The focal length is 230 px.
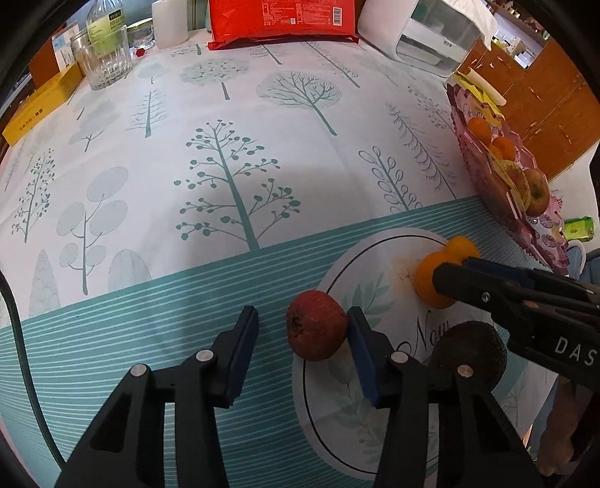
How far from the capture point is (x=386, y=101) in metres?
0.234

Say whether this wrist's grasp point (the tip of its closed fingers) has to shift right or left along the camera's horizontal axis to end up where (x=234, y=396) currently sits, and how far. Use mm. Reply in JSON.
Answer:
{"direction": "left", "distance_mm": 23}

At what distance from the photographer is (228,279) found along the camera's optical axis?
0.131m

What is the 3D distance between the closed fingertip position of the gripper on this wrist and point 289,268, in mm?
29

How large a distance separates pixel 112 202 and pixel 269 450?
0.664ft

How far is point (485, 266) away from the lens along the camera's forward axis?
0.120 meters

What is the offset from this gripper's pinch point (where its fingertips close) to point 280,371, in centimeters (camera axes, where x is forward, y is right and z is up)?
(-1.1, -1.0, -3.2)

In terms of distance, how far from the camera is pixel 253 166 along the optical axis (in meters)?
0.160

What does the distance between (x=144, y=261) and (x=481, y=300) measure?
193 millimetres

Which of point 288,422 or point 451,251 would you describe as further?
point 451,251

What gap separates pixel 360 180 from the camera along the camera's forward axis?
0.175 m

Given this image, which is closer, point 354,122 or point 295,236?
point 295,236

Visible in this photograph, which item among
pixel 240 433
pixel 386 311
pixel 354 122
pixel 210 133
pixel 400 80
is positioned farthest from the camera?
pixel 400 80

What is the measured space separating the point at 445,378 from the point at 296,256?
0.108 meters

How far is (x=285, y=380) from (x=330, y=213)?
0.113 m

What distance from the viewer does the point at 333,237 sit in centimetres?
15.3

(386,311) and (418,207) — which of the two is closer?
(386,311)

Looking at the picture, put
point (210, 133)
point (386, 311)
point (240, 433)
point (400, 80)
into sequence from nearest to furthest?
point (240, 433), point (386, 311), point (210, 133), point (400, 80)

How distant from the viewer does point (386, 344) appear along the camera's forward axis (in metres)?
0.084

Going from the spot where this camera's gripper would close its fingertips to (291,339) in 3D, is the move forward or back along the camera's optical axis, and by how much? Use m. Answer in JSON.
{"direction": "back", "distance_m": 0.021}

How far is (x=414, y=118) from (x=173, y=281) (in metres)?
0.319

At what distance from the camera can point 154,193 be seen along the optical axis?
13.9 cm

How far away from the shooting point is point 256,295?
5.18 inches

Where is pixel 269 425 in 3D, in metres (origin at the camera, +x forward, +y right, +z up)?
(0.107, -0.017, -0.100)

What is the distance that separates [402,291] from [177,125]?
0.231 m

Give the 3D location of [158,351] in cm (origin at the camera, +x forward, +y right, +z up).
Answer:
(10.8, -8.2, -5.7)

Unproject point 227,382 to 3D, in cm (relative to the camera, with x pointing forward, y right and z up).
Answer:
(6.7, -2.4, -4.3)
